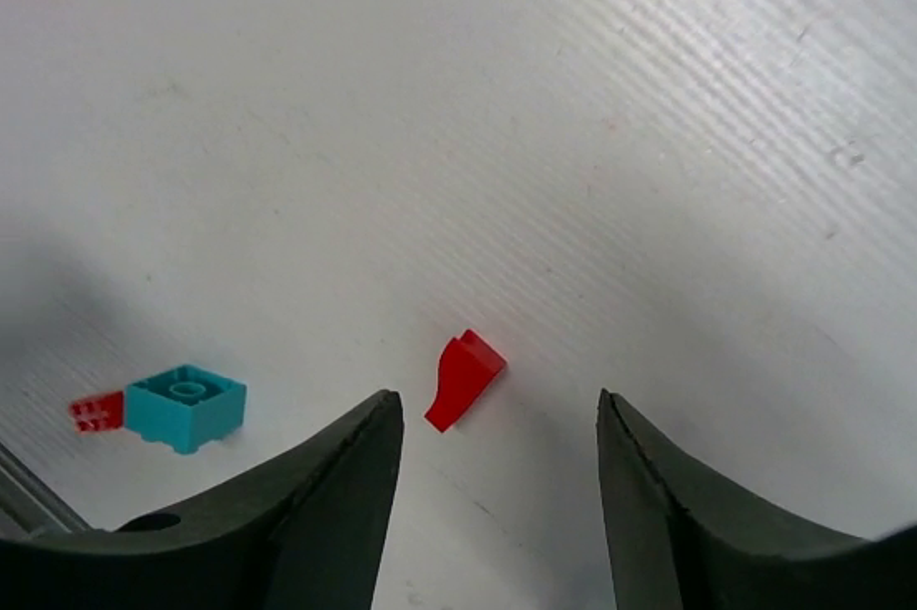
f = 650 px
between the teal plastic brick at [184, 406] and the small red lego at [468, 365], the smaller one irl is the small red lego.
Left/right direction to push the small red lego at [468, 365] to the teal plastic brick at [184, 406]: left.
